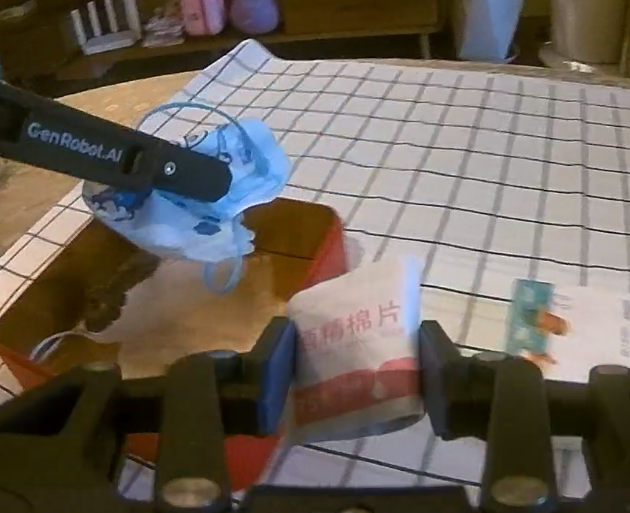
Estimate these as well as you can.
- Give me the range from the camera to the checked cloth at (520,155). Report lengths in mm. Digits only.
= 469
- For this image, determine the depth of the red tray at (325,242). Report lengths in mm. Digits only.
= 325
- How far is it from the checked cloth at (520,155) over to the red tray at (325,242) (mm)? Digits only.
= 242
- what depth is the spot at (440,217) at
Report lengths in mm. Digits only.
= 421
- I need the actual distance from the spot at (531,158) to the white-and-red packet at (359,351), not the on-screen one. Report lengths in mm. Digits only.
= 407
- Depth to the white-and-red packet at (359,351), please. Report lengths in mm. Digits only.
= 117
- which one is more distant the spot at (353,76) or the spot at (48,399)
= spot at (353,76)
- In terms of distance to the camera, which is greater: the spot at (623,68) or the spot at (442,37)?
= spot at (442,37)
